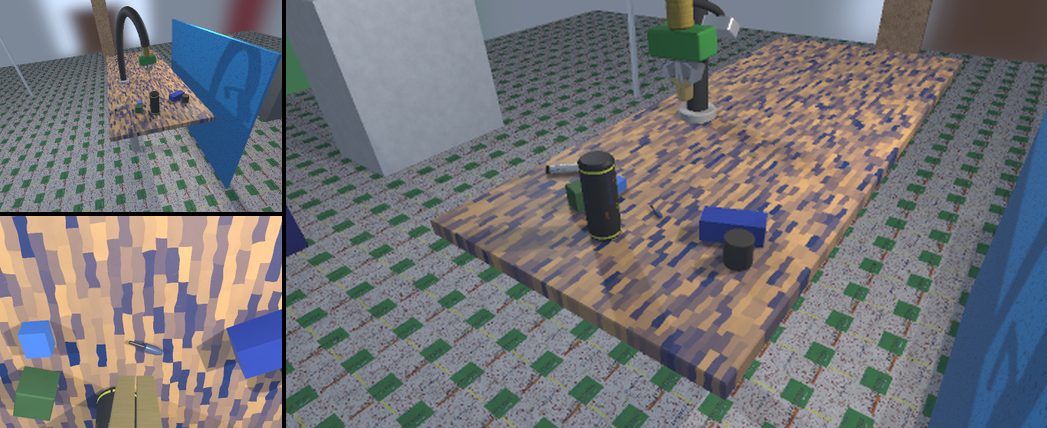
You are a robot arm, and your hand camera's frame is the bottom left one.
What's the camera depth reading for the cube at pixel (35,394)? Maybe 30.7 cm.
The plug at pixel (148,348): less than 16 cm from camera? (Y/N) N.
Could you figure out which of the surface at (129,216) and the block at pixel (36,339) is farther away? the block at pixel (36,339)
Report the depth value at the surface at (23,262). I'd estimate 25.7 cm.
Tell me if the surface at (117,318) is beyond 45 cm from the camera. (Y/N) N.
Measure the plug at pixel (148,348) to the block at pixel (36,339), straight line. Just about 11.3 cm.
